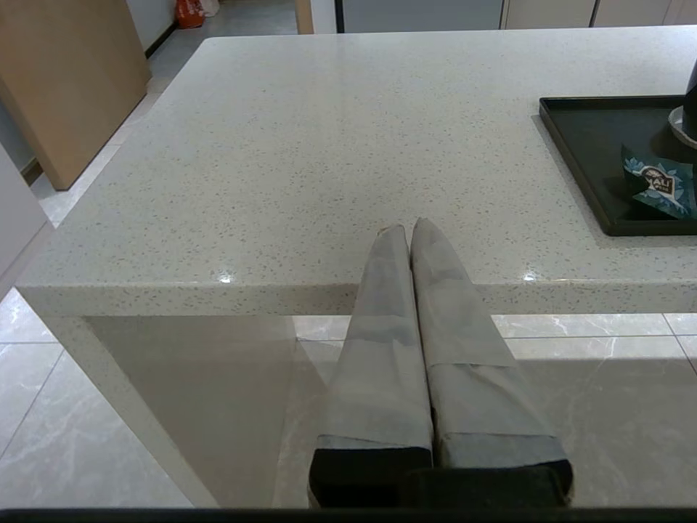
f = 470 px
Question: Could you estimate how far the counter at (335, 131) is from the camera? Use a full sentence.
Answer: The estimated depth of the counter at (335, 131) from the camera is 0.545 meters.

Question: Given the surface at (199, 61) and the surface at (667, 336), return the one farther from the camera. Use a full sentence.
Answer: Between the surface at (199, 61) and the surface at (667, 336), the more distant from the lens is the surface at (667, 336).

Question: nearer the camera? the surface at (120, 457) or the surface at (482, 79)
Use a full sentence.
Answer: Measured from the camera, the closer of the surface at (120, 457) and the surface at (482, 79) is the surface at (482, 79).

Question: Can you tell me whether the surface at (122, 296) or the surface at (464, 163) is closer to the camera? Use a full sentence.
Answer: Of the two, the surface at (122, 296) and the surface at (464, 163), the one nearest the camera is the surface at (122, 296).

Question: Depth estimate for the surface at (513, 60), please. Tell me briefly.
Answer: The surface at (513, 60) sits 0.689 meters from the camera.

